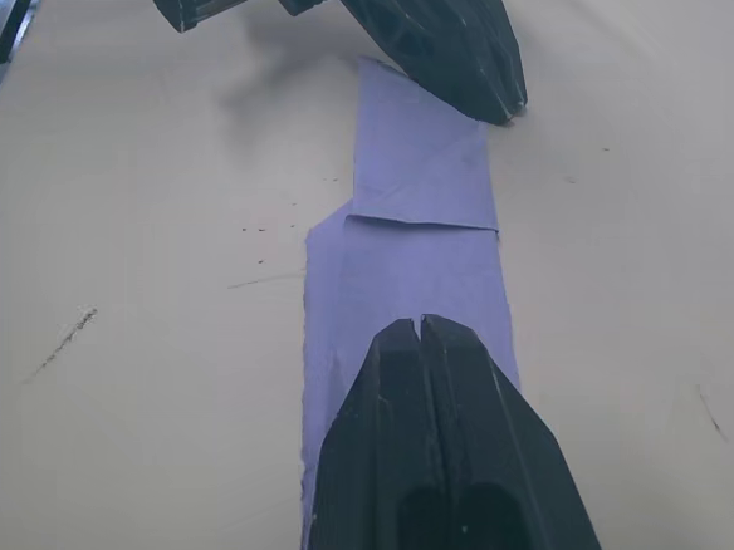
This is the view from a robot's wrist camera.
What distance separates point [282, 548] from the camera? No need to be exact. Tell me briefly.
The camera is separated from point [282, 548] by 3 inches.

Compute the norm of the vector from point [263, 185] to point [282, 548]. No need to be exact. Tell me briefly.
distance from point [263, 185] to point [282, 548] is roughly 3 inches

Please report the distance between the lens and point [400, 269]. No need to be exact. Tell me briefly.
Point [400, 269] lies at roughly 5 inches from the camera.

